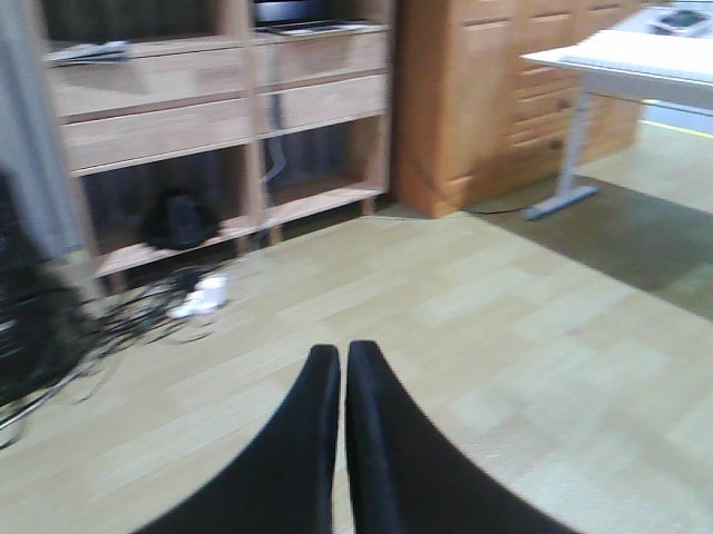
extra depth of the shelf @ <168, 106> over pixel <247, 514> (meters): 1.59
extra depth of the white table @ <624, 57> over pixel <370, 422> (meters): 1.70
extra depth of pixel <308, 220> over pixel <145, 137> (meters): 0.67
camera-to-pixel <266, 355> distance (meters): 1.55
